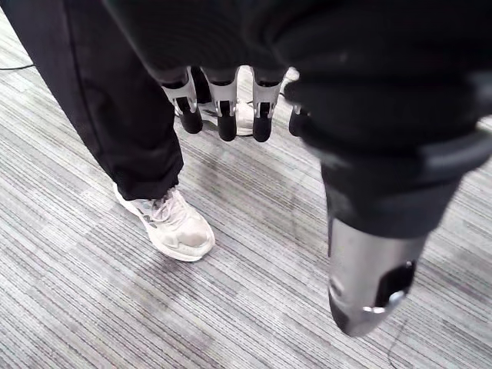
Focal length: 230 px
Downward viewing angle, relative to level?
57°.

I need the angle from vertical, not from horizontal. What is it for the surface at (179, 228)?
56°.

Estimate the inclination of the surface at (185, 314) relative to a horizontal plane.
0°.

